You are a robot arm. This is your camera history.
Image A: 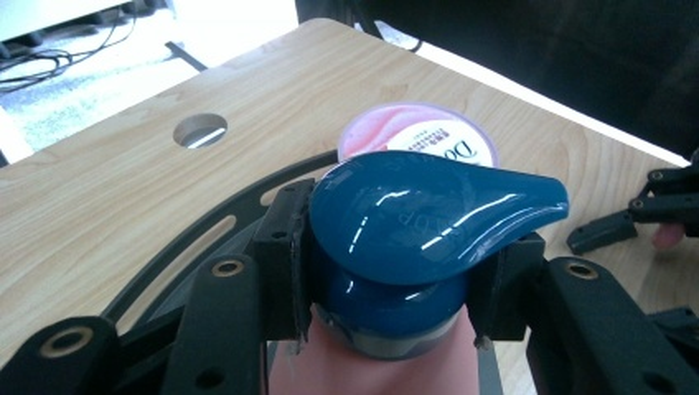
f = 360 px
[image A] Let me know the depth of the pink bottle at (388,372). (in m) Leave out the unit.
0.092

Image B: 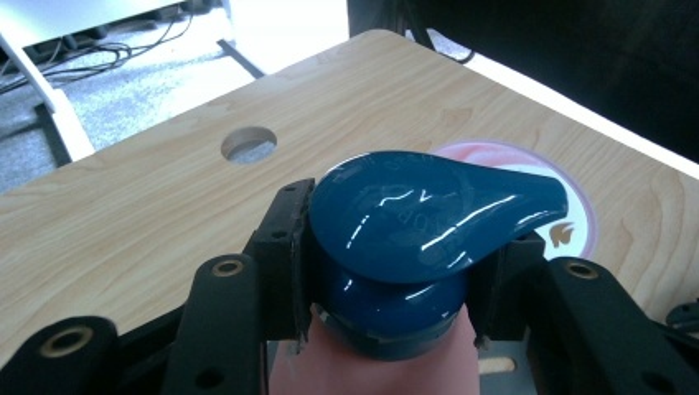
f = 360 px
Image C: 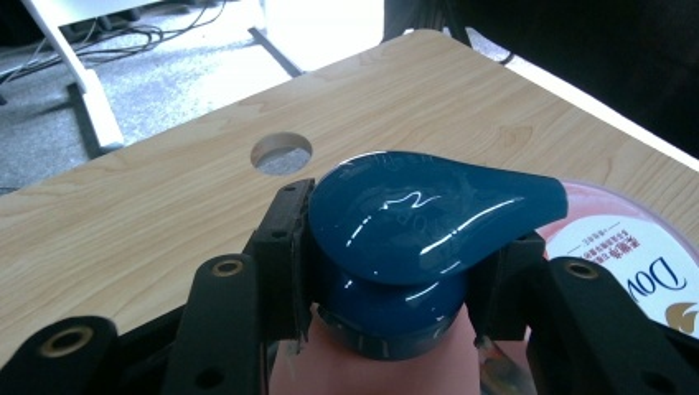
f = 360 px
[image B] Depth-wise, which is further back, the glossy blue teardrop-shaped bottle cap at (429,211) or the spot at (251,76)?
spot at (251,76)

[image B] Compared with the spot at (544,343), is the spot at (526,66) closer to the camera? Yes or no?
No.

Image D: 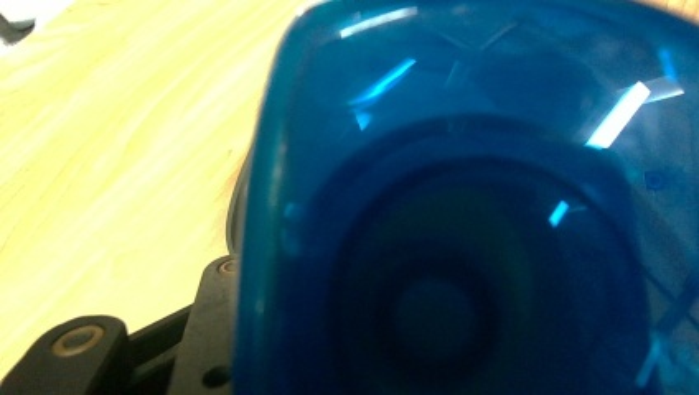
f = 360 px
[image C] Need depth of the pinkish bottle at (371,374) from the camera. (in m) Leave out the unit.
0.095

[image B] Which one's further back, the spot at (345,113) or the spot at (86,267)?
spot at (345,113)

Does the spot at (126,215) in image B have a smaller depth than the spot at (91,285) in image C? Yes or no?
No.

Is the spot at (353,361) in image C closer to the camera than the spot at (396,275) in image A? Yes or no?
No.

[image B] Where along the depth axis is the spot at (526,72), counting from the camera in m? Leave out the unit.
1.186

